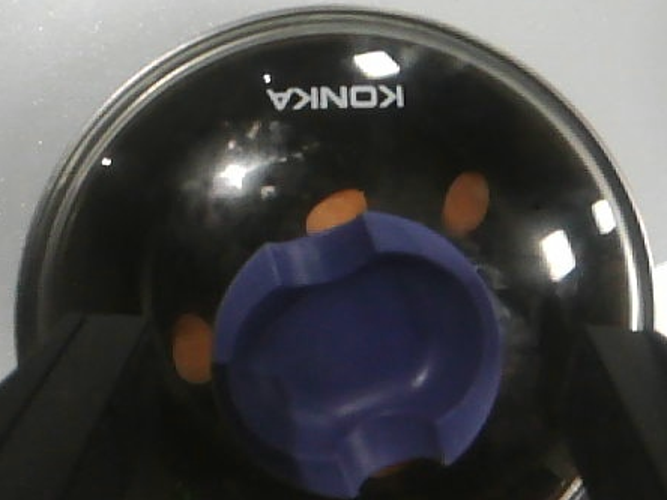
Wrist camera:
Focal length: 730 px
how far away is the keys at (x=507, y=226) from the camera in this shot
keys not found
the depth at the flared blue knob at (x=358, y=352)?
approx. 15.7cm
